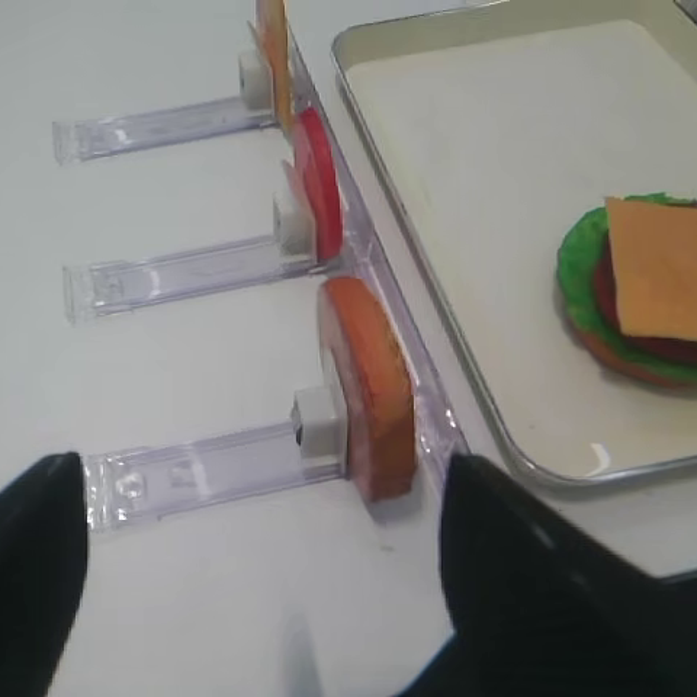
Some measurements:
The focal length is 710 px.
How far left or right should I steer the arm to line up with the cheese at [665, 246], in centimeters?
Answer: right 20 centimetres
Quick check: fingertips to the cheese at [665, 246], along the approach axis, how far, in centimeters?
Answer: approximately 23 centimetres
